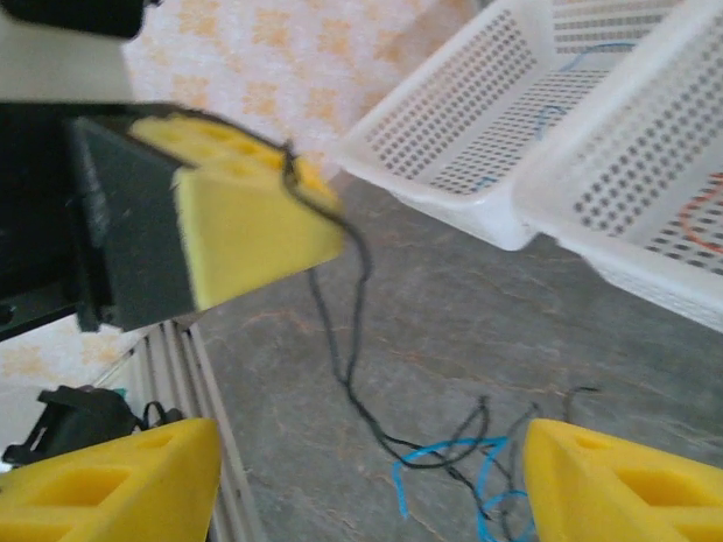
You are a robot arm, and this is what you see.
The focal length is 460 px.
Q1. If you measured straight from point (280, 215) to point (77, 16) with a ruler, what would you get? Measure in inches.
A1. 3.3 in.

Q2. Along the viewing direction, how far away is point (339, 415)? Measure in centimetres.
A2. 40.5 cm.

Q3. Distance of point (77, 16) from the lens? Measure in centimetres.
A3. 12.7 cm.

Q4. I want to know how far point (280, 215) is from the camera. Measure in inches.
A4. 4.4 in.

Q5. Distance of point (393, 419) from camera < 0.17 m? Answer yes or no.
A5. No.

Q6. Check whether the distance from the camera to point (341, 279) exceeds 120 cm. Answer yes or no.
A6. No.

